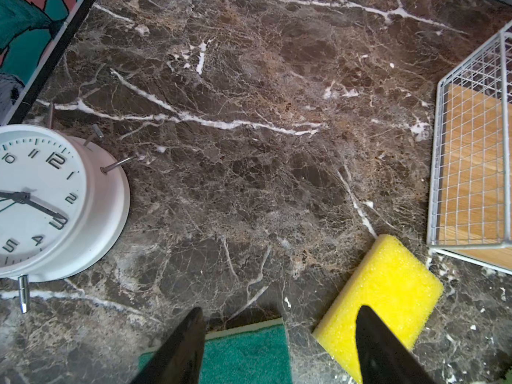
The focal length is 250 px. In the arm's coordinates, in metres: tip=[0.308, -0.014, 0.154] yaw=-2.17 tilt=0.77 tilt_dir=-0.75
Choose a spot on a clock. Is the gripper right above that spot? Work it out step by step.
Clock: pixel (19, 202)
Spot straight below the gripper: (252, 285)
Gap right in the image ~ -0.173 m
Gap up in the image ~ 0.059 m
Image right, in the arm's axes = (cos(yaw), sin(yaw)) = (cos(-2.17), sin(-2.17)) = (-0.564, -0.826)
Image up, in the arm's axes = (-sin(yaw), cos(yaw)) = (0.826, -0.564)
Move = gap right * image right + gap up * image up = -0.173 * (-0.564, -0.826) + 0.059 * (0.826, -0.564) = (0.146, 0.110) m
Target = tip + move = (0.308, -0.014) + (0.146, 0.110) = (0.454, 0.096) m
Distance to move = sqrt(0.146**2 + 0.110**2) = 0.183 m
Lined up (within 0.02 m)? 0.183 >= 0.02, so no
